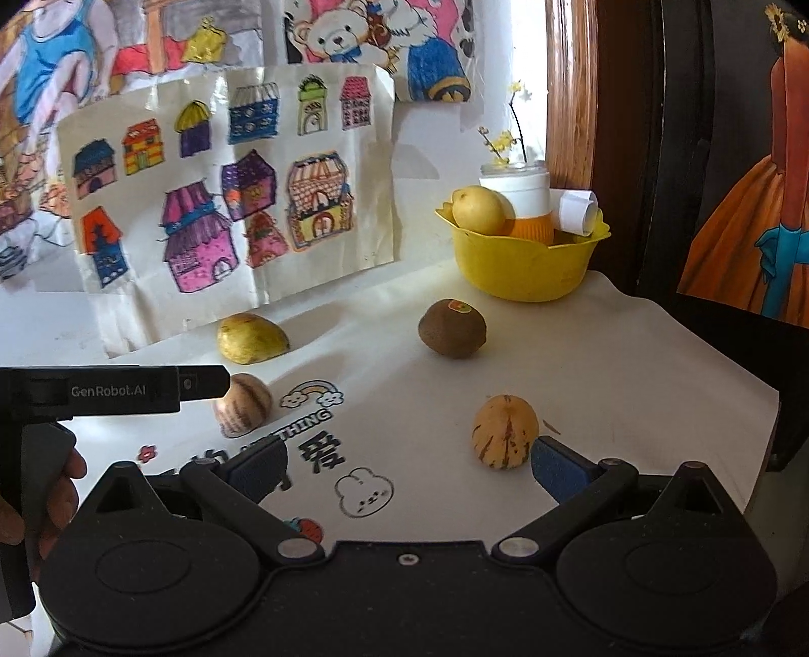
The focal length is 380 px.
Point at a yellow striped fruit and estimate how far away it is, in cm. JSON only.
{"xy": [504, 431], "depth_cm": 24.2}
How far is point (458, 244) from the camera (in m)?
0.425
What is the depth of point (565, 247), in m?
0.360
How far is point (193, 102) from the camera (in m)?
0.252
